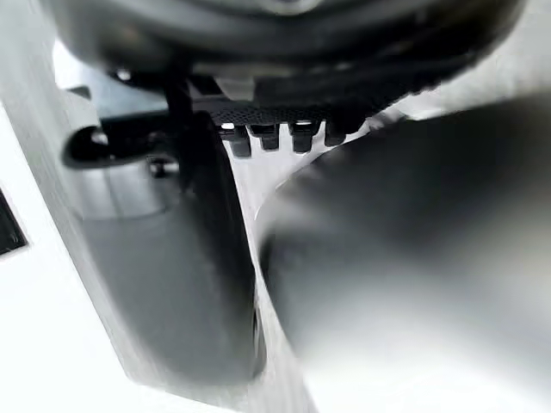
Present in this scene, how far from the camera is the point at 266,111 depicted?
0.067m

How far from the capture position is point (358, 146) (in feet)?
0.485

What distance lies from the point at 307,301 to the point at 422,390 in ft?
0.131

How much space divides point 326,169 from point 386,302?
0.265 feet

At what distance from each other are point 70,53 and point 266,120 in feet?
0.144

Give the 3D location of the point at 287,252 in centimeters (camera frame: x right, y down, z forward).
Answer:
(0.3, 1.8, 11.0)

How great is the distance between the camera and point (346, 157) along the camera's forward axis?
144mm

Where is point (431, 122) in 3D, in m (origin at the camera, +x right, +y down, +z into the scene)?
(0.079, -0.046, 0.135)

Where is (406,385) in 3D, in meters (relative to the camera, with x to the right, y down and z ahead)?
(0.035, 0.049, 0.072)

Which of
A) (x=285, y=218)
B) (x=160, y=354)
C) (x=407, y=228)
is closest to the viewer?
(x=160, y=354)

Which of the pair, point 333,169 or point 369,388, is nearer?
point 369,388

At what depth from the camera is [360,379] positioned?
0.256 feet

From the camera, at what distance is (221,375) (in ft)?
0.230

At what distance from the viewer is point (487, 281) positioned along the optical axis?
7.9 centimetres

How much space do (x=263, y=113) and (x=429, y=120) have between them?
110 millimetres

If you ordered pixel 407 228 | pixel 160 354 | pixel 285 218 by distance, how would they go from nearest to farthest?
pixel 160 354
pixel 407 228
pixel 285 218

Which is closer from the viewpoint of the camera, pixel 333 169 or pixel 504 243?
pixel 504 243

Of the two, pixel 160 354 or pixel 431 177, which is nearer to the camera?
pixel 160 354

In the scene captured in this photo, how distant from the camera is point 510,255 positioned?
0.081m

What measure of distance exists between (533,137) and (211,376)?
0.489 feet

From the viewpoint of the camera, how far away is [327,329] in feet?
0.282

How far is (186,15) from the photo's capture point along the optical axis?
0.041m

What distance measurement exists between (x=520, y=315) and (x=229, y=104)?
3.82 inches
